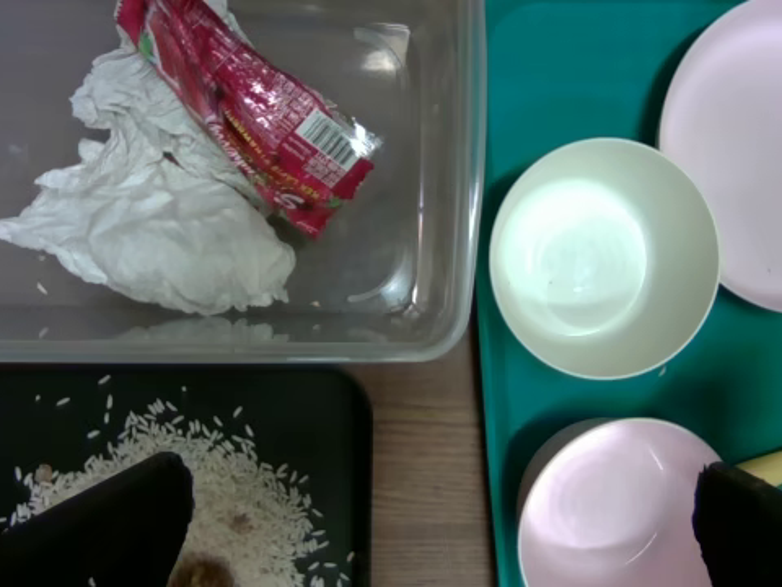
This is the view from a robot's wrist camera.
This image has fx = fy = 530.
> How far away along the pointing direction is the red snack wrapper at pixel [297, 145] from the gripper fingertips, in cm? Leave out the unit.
19.6
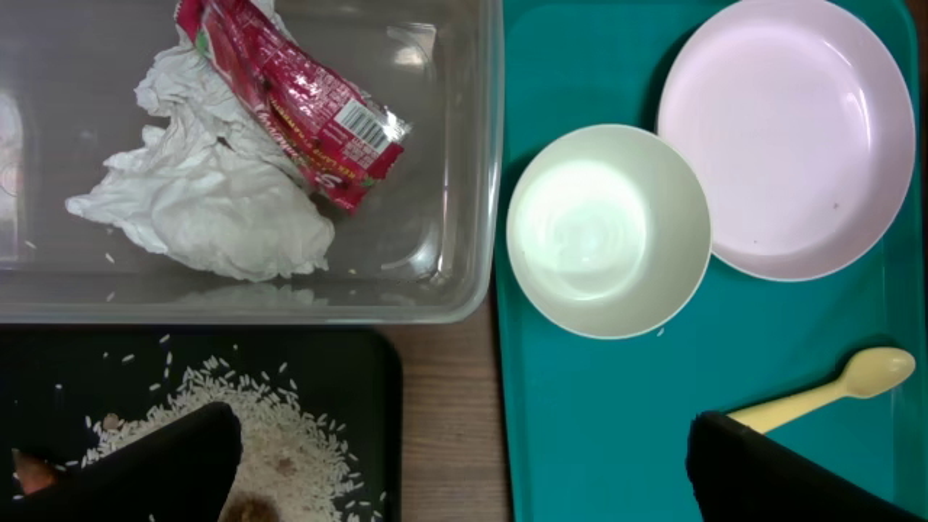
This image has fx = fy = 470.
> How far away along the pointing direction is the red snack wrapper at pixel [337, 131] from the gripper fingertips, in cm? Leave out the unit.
19.6
